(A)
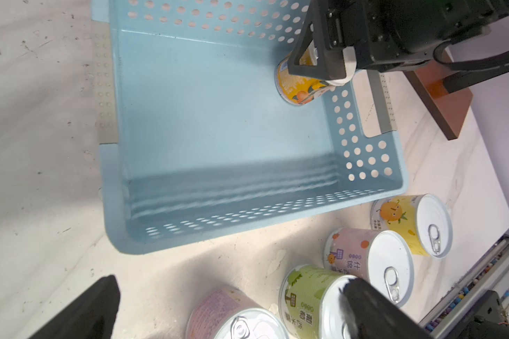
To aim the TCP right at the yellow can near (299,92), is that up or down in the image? Up, as the camera sees it.
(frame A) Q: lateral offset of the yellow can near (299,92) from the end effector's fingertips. About 8.2 cm right.
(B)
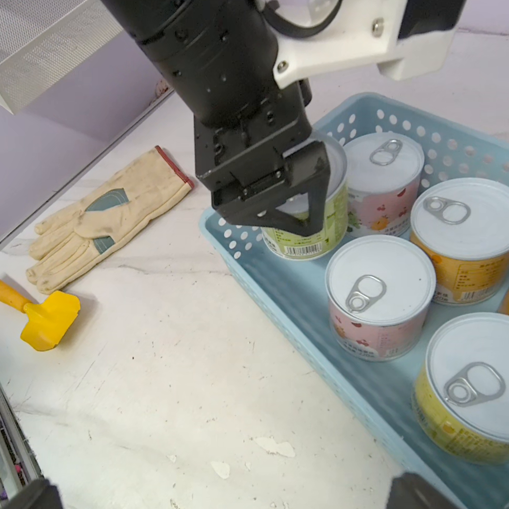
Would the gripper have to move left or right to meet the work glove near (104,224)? Looks like left.
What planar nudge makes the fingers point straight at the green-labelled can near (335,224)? Correction is 8.9 cm right and 0.7 cm up.
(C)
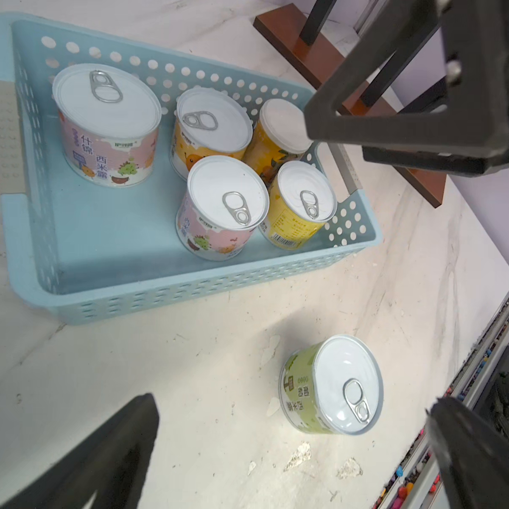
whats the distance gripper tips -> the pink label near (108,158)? It's 24.5 cm.
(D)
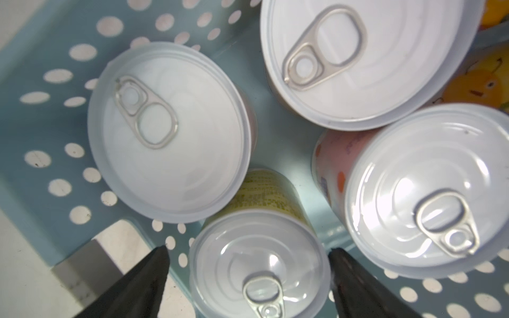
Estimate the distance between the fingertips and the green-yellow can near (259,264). About 0.6 cm straight-line.
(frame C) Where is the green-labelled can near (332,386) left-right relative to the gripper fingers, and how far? My estimate is 2.9 cm right.
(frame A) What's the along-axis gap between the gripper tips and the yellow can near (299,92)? Close to 23.3 cm.
